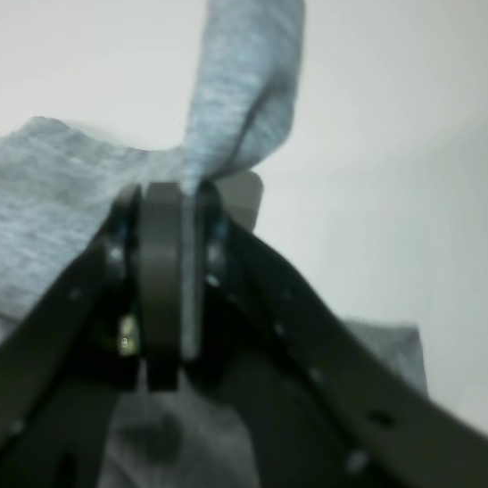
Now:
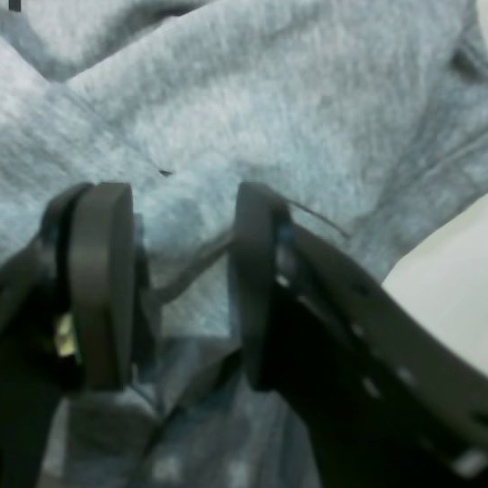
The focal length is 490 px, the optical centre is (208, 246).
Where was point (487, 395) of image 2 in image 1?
on the gripper
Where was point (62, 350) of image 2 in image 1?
on the gripper
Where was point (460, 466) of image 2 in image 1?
on the gripper
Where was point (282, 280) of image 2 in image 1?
on the gripper
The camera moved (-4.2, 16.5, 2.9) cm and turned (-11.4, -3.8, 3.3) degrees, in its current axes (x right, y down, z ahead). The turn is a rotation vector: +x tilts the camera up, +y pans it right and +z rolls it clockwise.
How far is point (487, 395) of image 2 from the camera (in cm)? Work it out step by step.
Same point in image 1: it moves with the camera, so can't triangulate
Depth ≈ 5.8 cm
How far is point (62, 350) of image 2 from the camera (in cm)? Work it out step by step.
Same point in image 1: it moves with the camera, so can't triangulate
Depth ≈ 9.0 cm
